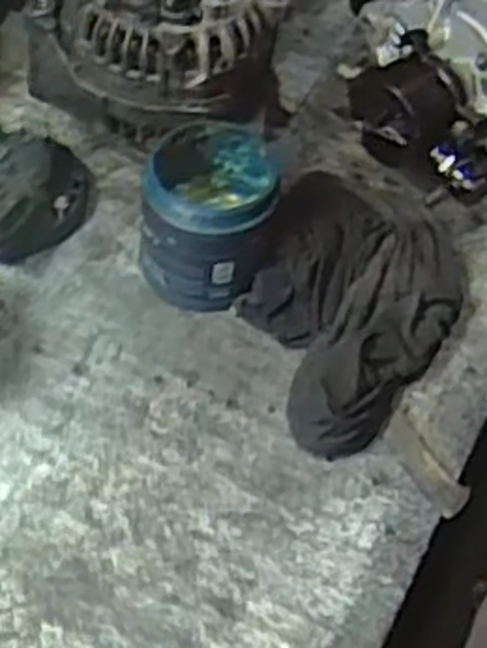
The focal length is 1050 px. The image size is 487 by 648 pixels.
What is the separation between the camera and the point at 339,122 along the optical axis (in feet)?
2.911

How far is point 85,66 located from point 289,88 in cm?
22.3

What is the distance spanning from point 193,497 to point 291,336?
139 mm

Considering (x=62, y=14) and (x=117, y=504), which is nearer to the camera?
(x=117, y=504)

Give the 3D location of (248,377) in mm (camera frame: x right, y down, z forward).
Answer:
(3, 37, 723)

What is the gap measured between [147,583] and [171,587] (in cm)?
1.5

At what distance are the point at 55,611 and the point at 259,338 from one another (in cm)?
24.0

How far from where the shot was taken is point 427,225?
0.808 m

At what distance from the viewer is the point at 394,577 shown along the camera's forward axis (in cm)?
64.6

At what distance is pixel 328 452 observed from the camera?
2.235 ft

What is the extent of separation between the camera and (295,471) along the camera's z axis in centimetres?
68.2

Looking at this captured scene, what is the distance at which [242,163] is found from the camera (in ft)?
2.478

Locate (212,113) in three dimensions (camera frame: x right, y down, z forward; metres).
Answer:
(-0.022, -0.148, 0.737)

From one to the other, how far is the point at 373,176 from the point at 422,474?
0.264 metres

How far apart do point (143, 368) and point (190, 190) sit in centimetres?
14.7

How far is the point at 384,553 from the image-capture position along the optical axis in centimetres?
65.2

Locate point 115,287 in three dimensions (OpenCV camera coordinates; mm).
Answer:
(-93, -27, 755)

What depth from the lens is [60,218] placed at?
771mm

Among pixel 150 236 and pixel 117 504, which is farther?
pixel 150 236

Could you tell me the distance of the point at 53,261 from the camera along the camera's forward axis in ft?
2.509
